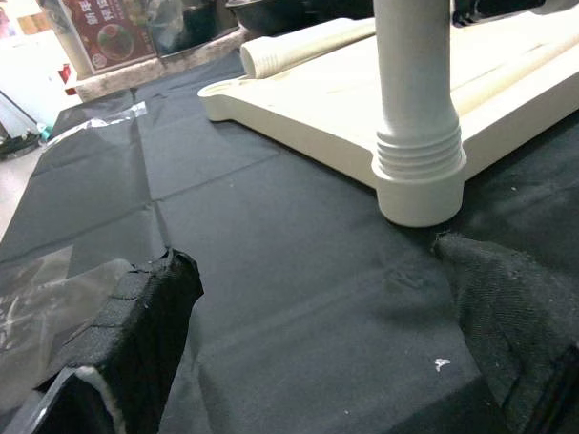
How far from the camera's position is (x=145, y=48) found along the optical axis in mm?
1055

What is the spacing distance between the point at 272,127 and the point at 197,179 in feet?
0.28

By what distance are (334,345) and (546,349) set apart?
127 millimetres

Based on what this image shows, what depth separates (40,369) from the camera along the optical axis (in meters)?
0.21

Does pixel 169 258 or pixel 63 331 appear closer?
pixel 169 258

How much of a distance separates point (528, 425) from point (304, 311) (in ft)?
0.46

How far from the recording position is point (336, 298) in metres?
0.20

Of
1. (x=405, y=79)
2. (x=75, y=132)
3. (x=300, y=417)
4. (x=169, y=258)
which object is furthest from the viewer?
(x=75, y=132)

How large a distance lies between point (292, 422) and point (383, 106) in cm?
15.7

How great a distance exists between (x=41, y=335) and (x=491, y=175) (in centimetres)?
29.8

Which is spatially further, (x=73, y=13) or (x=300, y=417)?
(x=73, y=13)

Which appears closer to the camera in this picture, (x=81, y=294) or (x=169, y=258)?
(x=169, y=258)

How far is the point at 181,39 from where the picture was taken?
105.6 cm

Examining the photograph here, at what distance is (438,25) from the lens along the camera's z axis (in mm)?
171

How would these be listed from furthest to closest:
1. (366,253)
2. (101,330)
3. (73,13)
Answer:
(73,13) > (366,253) > (101,330)

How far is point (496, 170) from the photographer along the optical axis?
262 millimetres

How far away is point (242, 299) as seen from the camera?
0.723ft

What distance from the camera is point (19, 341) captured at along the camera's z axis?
0.24 meters

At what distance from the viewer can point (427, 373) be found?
160 mm

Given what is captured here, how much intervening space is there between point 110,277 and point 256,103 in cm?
22.2

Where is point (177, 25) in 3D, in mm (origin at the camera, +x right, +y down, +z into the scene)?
(-292, -504, 1042)

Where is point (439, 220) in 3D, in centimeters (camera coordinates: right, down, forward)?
(8.9, 0.2, 23.1)

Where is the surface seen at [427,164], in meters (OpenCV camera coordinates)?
(0.074, -0.028, 0.210)
